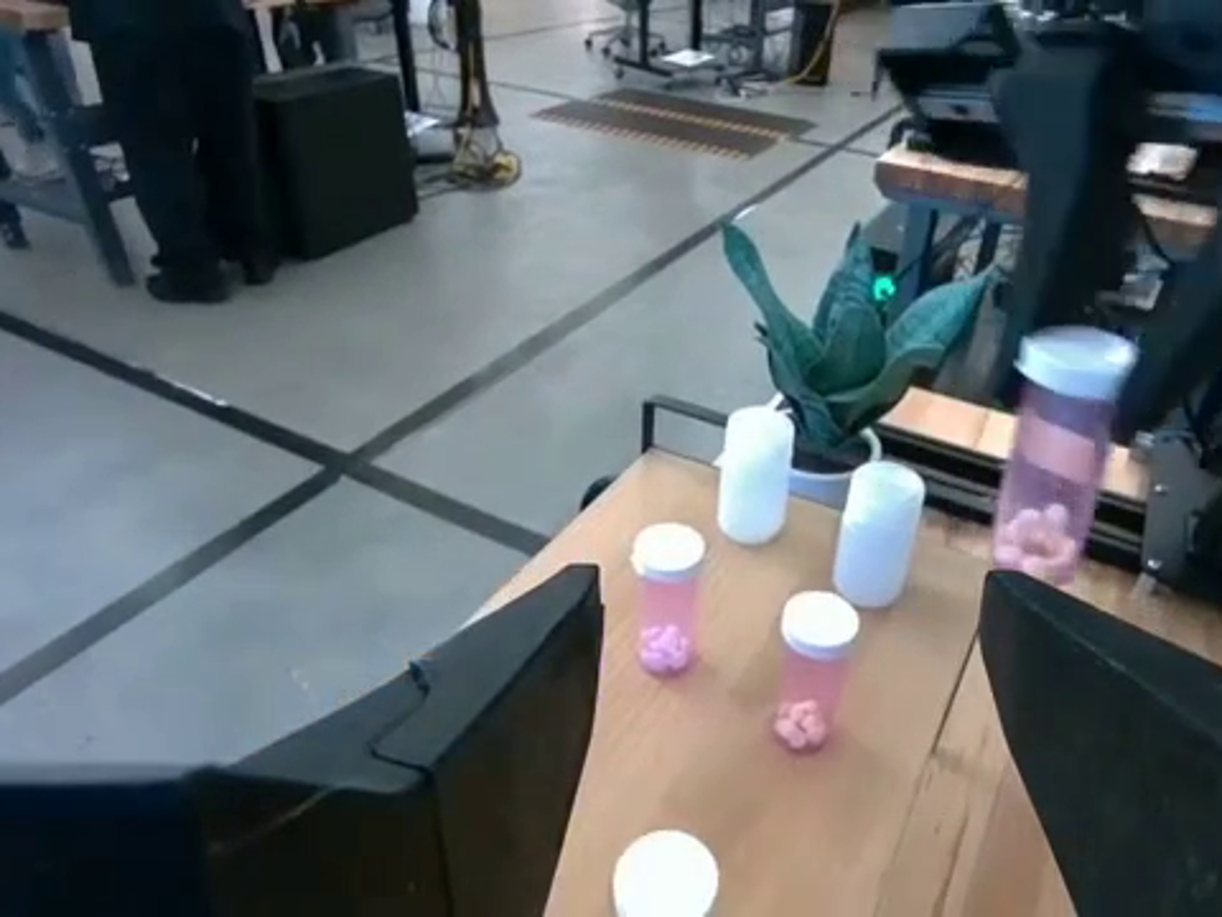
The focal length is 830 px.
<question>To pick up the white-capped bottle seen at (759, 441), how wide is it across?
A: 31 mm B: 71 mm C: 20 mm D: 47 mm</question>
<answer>A</answer>
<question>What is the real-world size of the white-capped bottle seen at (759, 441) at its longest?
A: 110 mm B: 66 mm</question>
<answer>B</answer>
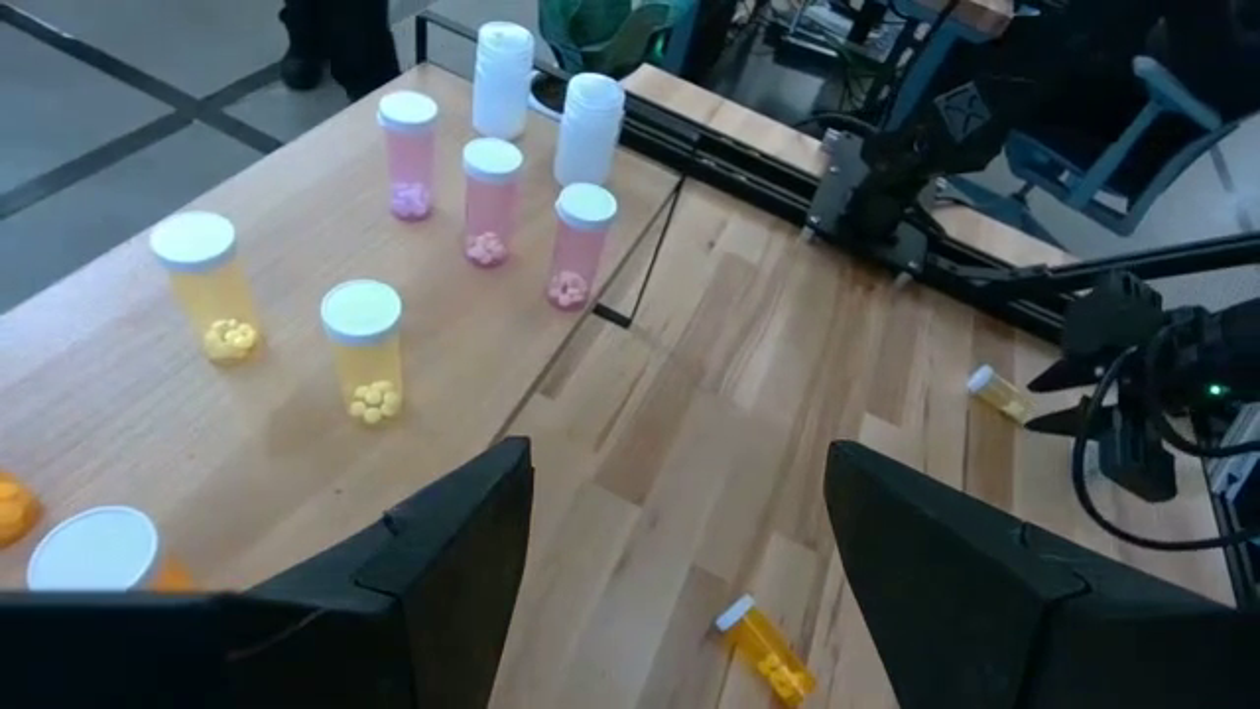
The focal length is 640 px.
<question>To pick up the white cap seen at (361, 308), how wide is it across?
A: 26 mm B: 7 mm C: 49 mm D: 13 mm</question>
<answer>A</answer>
